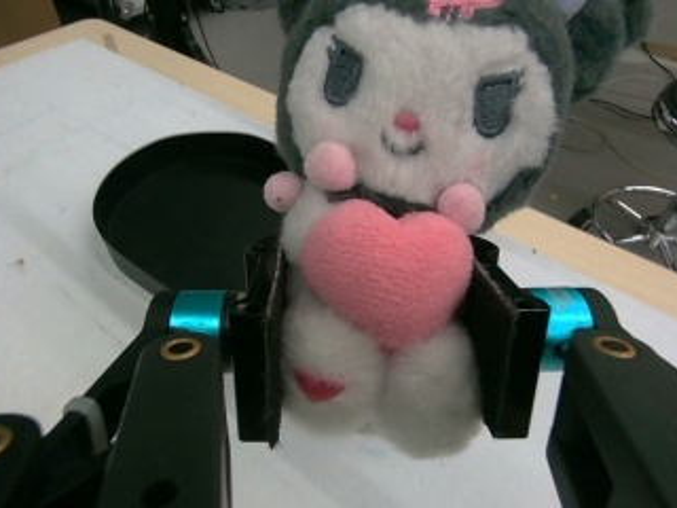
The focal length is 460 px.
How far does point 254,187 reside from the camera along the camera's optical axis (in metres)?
0.386

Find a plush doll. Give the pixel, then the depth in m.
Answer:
(405, 212), 0.087 m

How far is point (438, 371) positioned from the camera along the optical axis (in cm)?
8.2

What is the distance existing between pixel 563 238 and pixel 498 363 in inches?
14.30

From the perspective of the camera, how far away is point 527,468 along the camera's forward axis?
25.0 cm

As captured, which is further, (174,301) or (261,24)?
(261,24)

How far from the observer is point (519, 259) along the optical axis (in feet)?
1.156

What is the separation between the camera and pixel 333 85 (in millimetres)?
82

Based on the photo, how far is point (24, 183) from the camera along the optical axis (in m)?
0.379

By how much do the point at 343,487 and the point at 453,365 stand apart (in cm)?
18.6

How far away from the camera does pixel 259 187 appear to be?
387 millimetres

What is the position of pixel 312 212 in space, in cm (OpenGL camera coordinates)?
(-0.5, 0.8, -8.8)

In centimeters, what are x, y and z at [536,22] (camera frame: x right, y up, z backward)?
(3.2, 3.7, -7.5)

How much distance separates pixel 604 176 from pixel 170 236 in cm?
155.2

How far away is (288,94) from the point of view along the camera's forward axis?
8.7 centimetres

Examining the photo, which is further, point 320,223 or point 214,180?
point 214,180

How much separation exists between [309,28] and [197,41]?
1469 mm

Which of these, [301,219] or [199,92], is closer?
[301,219]
